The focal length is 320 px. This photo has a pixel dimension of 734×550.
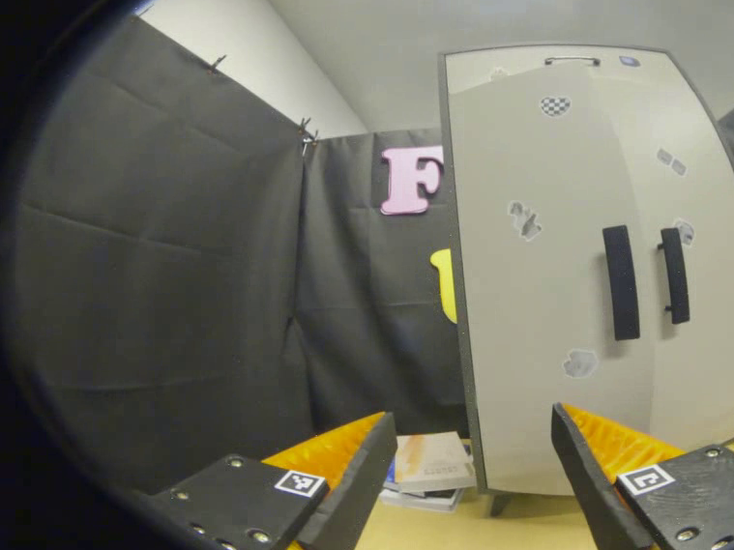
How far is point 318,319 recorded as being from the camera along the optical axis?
3.994 ft

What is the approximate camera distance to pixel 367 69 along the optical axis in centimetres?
233.7

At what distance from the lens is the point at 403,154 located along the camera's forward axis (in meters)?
1.29

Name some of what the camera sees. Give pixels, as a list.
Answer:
- pale grey shoe cabinet (562, 292)

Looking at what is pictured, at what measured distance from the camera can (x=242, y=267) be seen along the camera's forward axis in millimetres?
1037

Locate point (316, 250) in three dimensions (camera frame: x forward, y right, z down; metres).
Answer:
(1.264, -0.211, -0.108)

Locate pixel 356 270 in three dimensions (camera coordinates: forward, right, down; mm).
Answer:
(1213, -43, -21)

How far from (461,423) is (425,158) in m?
1.27

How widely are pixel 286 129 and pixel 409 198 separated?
2.342 ft

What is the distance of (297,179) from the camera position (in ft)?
4.36

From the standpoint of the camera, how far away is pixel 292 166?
1.31 meters

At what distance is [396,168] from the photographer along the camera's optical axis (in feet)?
4.21

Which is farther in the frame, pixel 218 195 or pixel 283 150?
pixel 283 150

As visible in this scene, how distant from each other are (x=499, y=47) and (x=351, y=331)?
1133 mm

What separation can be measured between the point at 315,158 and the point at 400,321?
35.77 inches

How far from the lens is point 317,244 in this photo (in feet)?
4.17

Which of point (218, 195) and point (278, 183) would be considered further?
point (278, 183)
